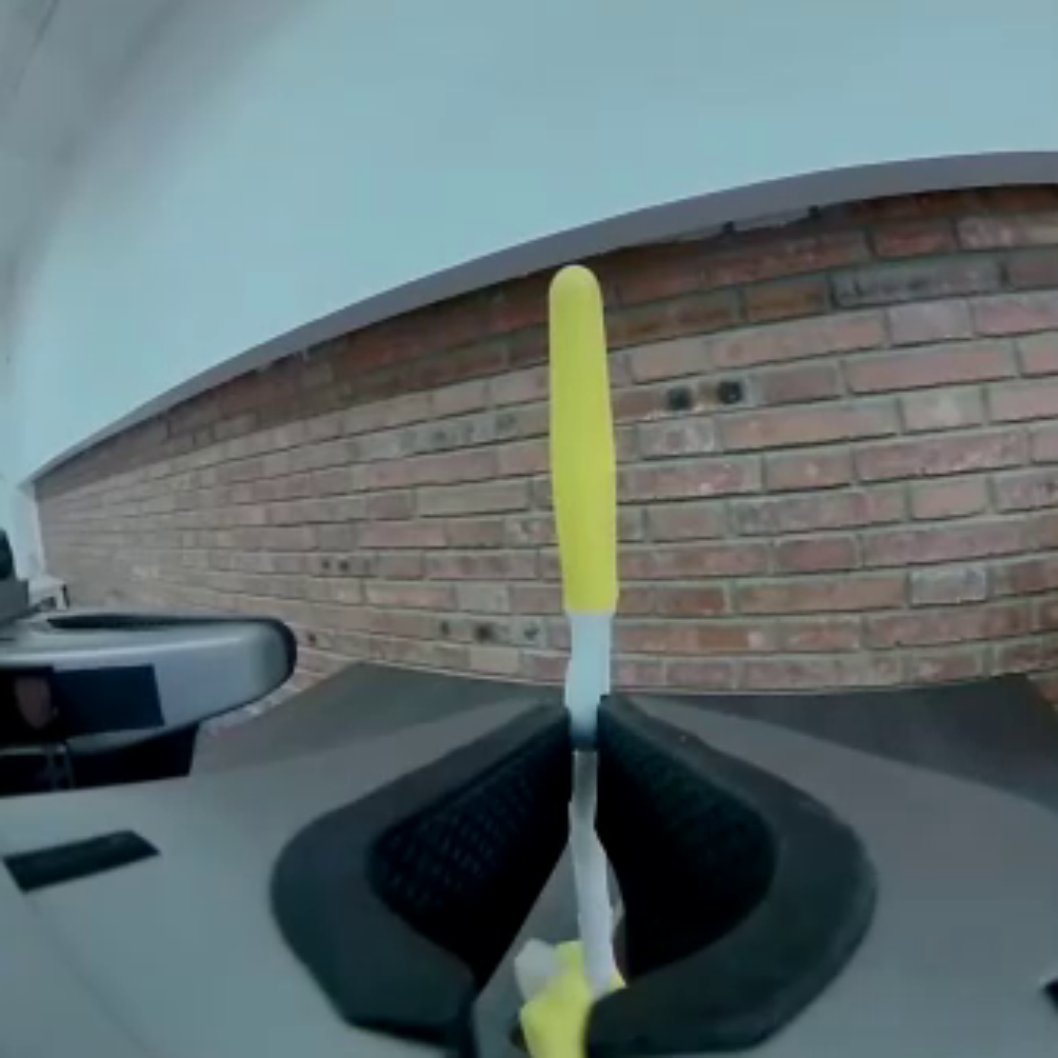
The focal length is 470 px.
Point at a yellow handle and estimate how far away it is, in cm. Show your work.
Location: (579, 383)
Edge pixels: (578, 266), (586, 610)
Apparent size = sqrt((586 - 578)^2 + (610 - 266)^2) = 344 px
Actual size ≈ 8.5 cm
Depth = focal length * actual size / apparent size = 470 * 8.5 / 344 = 11.6 cm
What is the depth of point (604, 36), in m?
0.520
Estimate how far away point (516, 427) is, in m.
0.754
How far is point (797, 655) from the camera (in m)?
0.626
